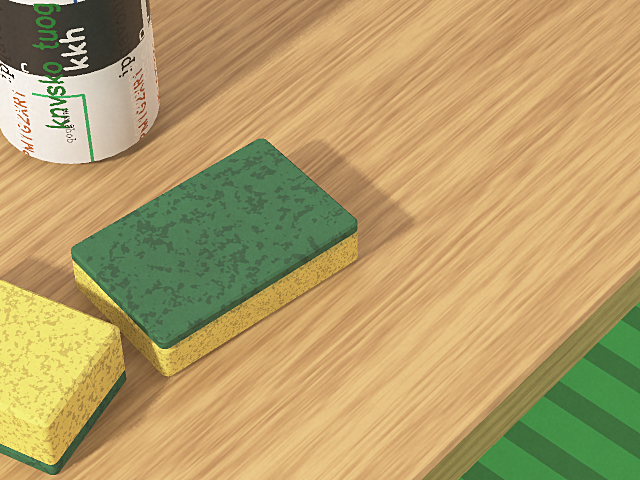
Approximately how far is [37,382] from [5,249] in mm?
108

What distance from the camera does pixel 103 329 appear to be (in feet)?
2.584

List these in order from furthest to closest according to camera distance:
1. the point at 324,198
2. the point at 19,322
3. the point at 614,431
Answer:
1. the point at 614,431
2. the point at 324,198
3. the point at 19,322

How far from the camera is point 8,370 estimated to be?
77.5cm

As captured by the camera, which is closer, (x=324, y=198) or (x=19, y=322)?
(x=19, y=322)

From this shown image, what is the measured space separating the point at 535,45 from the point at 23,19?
0.252 metres

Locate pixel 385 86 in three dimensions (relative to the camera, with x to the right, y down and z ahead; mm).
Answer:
(30, -71, 926)

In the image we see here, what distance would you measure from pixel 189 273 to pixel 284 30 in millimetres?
179

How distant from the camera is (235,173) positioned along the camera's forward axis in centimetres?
85.6

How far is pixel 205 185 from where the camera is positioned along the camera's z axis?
85.2 cm

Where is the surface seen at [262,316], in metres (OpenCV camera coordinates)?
(-0.024, 0.032, 0.831)

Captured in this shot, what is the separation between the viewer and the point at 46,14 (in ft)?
2.696

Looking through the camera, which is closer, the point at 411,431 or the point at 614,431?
the point at 411,431

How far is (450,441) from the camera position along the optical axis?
79.1 cm

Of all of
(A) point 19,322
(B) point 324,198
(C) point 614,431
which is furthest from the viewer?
(C) point 614,431

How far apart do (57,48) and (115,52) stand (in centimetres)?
2.7

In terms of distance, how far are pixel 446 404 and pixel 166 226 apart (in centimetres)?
13.9

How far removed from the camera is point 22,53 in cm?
84.2

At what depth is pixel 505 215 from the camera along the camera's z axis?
87.1 centimetres

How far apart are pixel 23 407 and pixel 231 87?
22.4 cm

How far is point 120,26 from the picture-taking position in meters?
0.843

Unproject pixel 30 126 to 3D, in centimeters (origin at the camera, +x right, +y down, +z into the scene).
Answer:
(-12.6, -5.0, 87.5)
